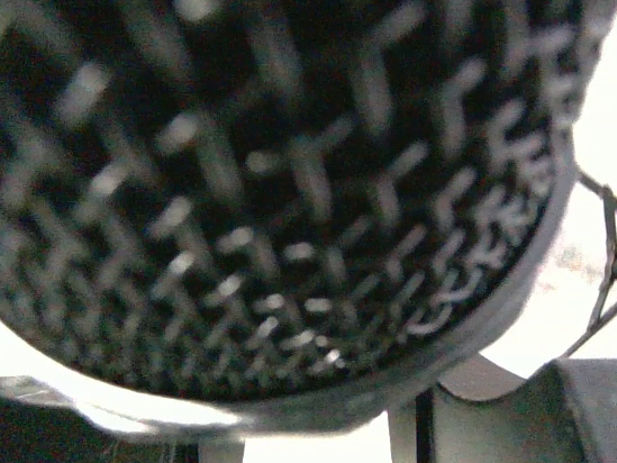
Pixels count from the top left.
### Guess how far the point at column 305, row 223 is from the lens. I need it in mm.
Estimated at 47 millimeters.

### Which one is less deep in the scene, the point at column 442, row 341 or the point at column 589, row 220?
The point at column 442, row 341 is closest.

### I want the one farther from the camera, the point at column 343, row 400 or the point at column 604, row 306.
I think the point at column 604, row 306.

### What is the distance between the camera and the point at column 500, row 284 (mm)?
60 millimeters, roughly.

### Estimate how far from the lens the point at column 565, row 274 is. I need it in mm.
I'd say 329 millimeters.

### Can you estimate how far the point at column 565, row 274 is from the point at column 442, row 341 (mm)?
Roughly 315 millimeters in a straight line.

